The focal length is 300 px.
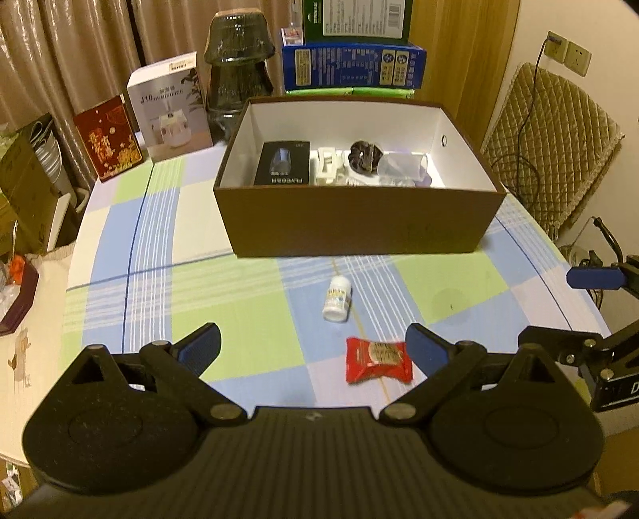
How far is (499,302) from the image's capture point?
34.1cm

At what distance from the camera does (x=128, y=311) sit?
13.30 inches

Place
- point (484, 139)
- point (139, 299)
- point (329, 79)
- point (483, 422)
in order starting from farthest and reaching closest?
point (484, 139), point (329, 79), point (139, 299), point (483, 422)

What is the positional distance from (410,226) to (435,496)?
33.5 centimetres

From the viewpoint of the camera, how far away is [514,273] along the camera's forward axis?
370 mm

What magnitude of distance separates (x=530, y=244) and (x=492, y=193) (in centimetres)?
19.1

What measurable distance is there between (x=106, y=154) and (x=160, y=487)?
0.620 metres

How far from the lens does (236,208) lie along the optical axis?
32.1 centimetres

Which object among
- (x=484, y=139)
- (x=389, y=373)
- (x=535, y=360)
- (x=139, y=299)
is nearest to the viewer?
(x=535, y=360)

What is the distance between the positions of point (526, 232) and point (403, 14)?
45.3cm

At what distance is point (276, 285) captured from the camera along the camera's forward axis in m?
0.368

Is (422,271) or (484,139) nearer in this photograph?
(422,271)

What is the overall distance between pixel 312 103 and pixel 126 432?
0.506 meters

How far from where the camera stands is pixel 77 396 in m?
0.050

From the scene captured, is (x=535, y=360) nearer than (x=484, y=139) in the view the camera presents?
Yes

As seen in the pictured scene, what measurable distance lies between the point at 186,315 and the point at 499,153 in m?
1.061

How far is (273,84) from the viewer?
545 mm

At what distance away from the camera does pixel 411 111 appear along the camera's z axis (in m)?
0.463

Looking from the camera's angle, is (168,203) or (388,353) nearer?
(388,353)

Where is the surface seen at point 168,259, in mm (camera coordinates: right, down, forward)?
(-208, 6, 391)

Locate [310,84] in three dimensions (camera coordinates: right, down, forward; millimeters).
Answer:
(-8, -326, 503)

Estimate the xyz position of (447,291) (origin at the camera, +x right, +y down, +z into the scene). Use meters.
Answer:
(0.173, 0.047, 0.356)

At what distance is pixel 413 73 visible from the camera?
0.495m
